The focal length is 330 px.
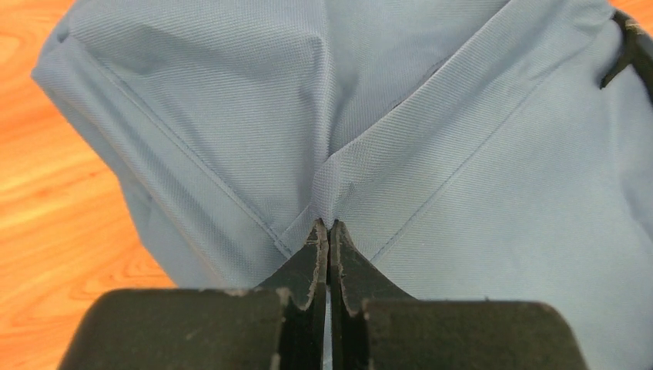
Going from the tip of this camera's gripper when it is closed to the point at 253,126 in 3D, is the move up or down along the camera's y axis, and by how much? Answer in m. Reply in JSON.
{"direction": "up", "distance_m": 0.046}

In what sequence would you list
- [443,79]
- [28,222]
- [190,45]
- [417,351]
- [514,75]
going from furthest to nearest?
[28,222] > [514,75] > [443,79] > [190,45] > [417,351]

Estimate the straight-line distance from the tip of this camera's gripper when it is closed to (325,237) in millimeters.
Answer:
32

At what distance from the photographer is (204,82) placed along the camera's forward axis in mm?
153

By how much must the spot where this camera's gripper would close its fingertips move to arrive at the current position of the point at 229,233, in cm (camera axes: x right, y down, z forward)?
(-4.7, 0.4, 0.6)

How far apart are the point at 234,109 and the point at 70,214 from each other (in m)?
0.194

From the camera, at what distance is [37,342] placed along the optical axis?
24.1 cm

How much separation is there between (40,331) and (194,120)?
0.221m

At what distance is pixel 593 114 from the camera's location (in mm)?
220

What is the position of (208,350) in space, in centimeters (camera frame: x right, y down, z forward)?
(-1.2, 1.5, 3.1)

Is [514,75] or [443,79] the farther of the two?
[514,75]

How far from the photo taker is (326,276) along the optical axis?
0.091 m

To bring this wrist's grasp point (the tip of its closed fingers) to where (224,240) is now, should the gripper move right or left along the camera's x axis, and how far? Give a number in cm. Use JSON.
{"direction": "left", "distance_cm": 4.9}

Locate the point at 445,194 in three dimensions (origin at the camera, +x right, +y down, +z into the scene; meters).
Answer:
(0.066, 0.004, 0.195)

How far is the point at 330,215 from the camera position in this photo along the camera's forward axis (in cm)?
13.9

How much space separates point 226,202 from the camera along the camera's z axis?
15.5 cm

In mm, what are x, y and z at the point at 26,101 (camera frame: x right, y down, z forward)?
(-244, -69, 262)

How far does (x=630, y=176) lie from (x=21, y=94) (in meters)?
0.457

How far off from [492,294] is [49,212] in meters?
0.324

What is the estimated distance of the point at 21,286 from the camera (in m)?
0.245

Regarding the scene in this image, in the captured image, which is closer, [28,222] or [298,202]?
[298,202]

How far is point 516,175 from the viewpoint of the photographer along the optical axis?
0.206 metres

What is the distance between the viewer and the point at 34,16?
27.1 centimetres

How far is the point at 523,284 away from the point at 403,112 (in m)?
0.140

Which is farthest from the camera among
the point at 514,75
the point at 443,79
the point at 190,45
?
the point at 514,75

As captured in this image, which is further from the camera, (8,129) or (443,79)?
(8,129)

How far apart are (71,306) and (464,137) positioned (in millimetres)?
301
